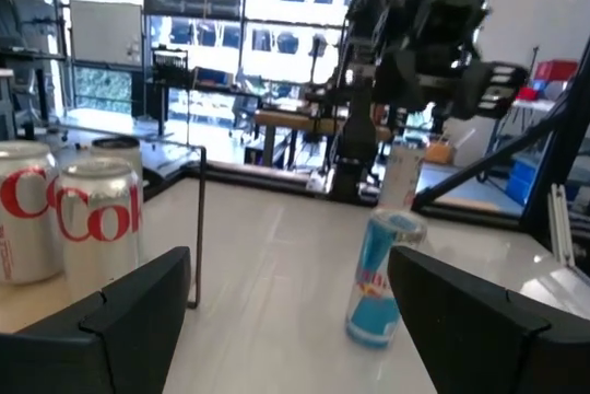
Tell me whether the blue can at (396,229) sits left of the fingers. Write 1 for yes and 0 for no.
0
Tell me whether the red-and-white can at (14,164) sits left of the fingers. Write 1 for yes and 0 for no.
1
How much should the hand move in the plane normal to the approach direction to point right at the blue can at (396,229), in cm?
Move the gripper 11.3 centimetres right and 7.6 centimetres down.
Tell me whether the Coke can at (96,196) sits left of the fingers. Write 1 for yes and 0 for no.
1
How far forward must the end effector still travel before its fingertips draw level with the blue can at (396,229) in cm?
It's 19.1 centimetres.
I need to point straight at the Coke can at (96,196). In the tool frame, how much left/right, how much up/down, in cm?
The sideways and vertical offset from the gripper's axis to the Coke can at (96,196) is 13.2 centimetres left and 3.3 centimetres down.
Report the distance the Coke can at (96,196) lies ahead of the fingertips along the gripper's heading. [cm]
About 15.4 centimetres.
